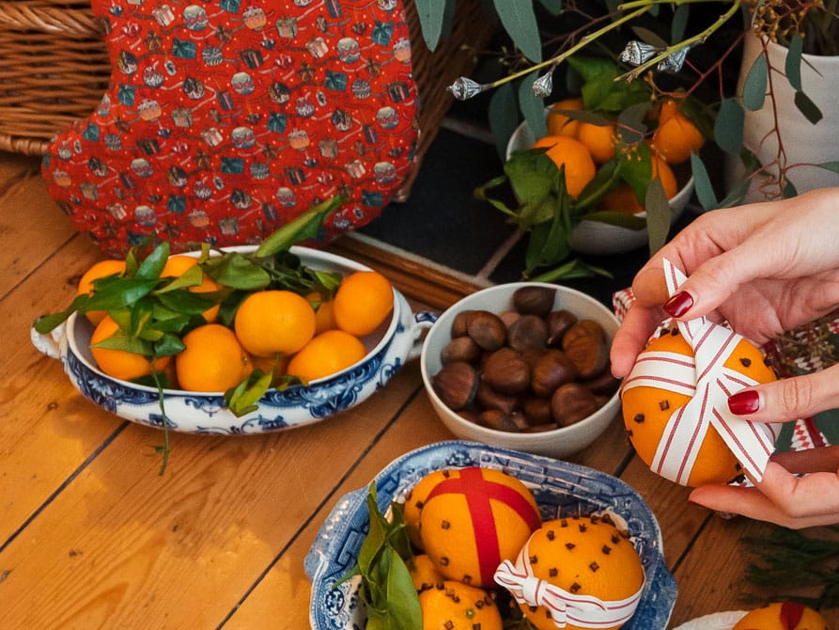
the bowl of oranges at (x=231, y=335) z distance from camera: 1.44 m
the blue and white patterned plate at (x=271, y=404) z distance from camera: 1.42 m
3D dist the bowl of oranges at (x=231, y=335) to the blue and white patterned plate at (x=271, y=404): 0.06 m
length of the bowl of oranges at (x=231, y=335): 0.28 m
